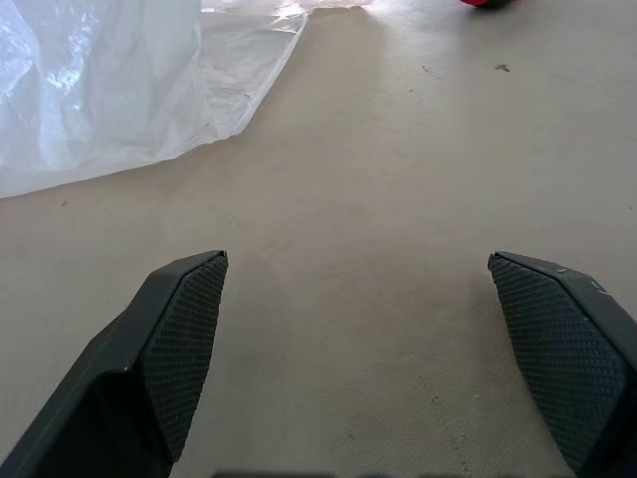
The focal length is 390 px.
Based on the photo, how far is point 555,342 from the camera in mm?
74

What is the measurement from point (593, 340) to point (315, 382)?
5.7 centimetres

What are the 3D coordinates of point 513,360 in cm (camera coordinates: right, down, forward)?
(4.6, 2.9, 9.3)

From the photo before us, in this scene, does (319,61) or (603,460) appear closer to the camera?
(603,460)

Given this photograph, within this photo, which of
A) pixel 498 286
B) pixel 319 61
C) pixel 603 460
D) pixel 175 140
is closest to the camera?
pixel 603 460

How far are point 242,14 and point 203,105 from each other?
95 millimetres

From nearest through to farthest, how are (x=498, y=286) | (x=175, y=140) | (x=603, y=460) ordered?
1. (x=603, y=460)
2. (x=498, y=286)
3. (x=175, y=140)

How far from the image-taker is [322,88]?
173 millimetres

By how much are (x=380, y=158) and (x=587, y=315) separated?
0.090m

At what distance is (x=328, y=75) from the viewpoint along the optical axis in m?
0.178

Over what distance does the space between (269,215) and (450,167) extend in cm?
6.4

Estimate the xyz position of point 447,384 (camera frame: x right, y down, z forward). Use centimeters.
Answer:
(3.0, 3.3, 9.1)

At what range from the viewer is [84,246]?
127mm

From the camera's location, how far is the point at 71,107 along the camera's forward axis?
0.389 ft

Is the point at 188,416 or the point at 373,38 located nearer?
the point at 188,416

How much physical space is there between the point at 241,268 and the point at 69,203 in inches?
2.80

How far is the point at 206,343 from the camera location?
0.083 meters

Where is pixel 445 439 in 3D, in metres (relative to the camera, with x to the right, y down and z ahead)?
(0.027, 0.043, 0.084)

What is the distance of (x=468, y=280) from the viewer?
0.351 ft

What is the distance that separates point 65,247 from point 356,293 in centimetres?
9.6

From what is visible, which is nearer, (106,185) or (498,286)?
(498,286)

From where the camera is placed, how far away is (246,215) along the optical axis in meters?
0.129

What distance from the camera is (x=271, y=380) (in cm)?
9.4
